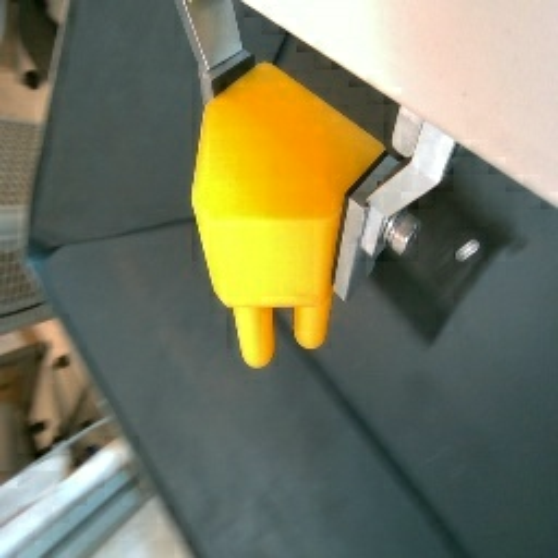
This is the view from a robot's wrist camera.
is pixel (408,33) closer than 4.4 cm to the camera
no
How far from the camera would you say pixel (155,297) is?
45.1 cm
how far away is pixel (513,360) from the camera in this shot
32.8 cm
